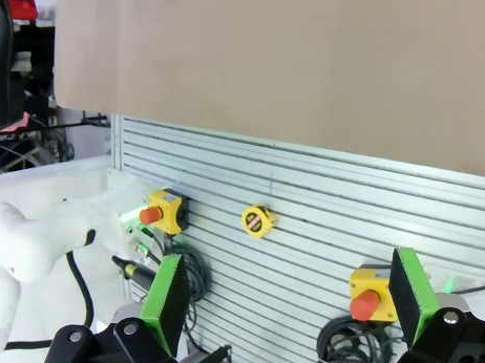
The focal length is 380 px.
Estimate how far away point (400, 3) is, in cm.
39.3
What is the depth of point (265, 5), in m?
0.49
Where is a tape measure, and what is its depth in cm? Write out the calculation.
Location: (258, 219)
Endpoints: (245, 209), (268, 231)
Apparent span = sqrt((268 - 245)^2 + (231 - 209)^2) = 32 px
True span: about 5.9 cm
Depth = focal length * true span / apparent span = 380 * 5.9 / 32 = 70.1 cm
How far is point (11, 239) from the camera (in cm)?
58.0
